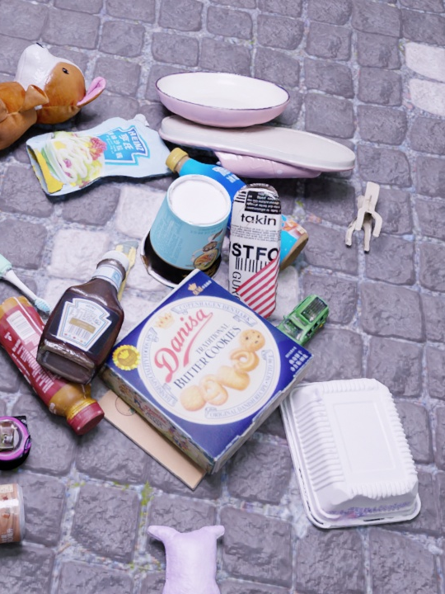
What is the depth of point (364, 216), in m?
1.015
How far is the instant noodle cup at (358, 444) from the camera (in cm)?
86.4
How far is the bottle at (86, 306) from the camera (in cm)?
88.0
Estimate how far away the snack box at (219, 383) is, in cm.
88.1
